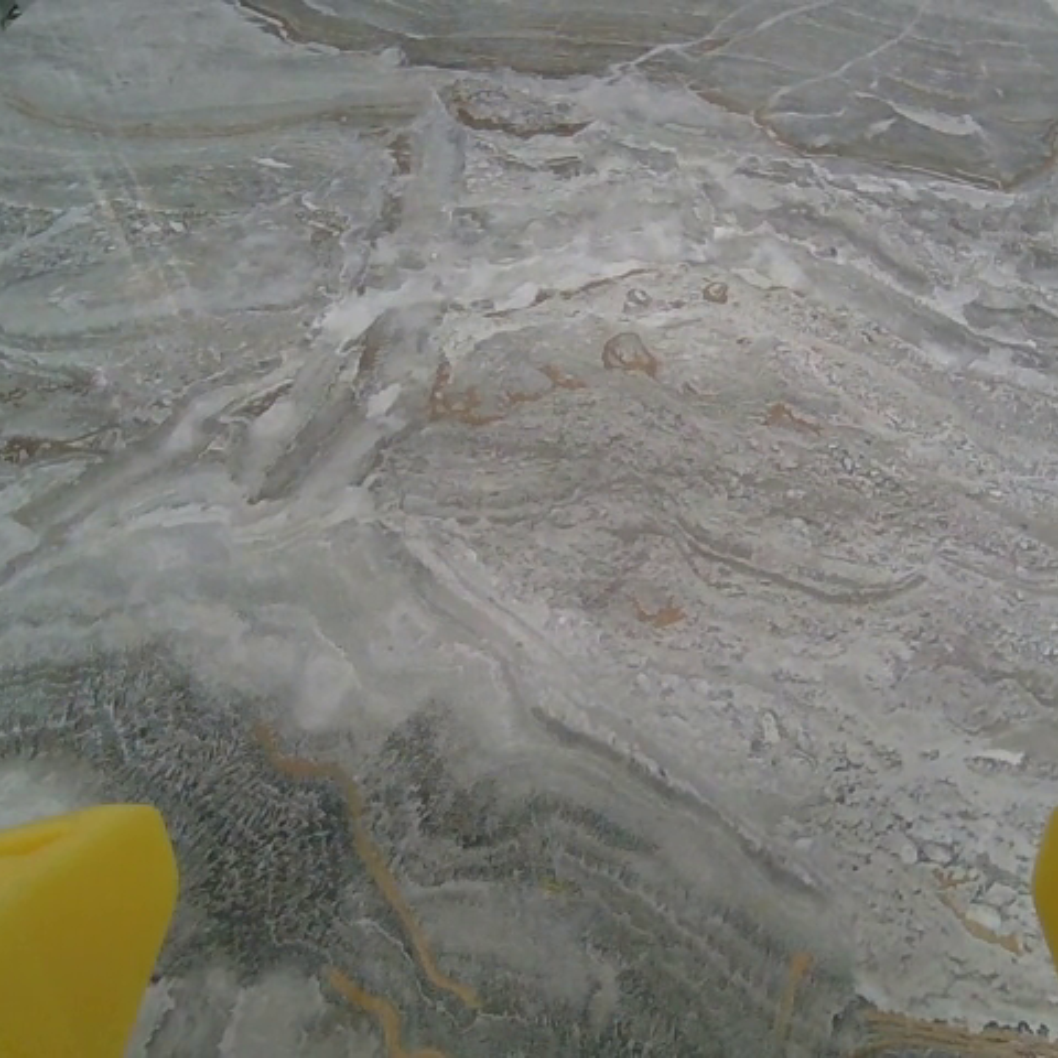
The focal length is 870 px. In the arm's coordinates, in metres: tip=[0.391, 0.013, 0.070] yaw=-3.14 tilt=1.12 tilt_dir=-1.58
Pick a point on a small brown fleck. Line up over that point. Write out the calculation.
Small brown fleck: pixel (627, 351)
Spot straight below the gripper: (595, 967)
Gap right in the picture ≈ 0.007 m
Gap up in the picture ≈ 0.141 m
Picture right, in the arm's axes = (cos(yaw), sin(yaw)) = (cos(-3.14), sin(-3.14)) = (-1.000, -0.002)
Picture up, in the arm's axes = (-sin(yaw), cos(yaw)) = (0.002, -1.000)
Move = gap right × picture right + gap up × picture up = 0.007 × (-1.000, -0.002) + 0.141 × (0.002, -1.000) = (-0.007, -0.141) m
Target = tip + move = (0.391, 0.013) + (-0.007, -0.141) = (0.384, -0.128) m
Length of the move = √((-0.007)² + (-0.141)²) = 0.141 m
Lined up already (within 0.02 m)? 0.141 ≥ 0.02, so no
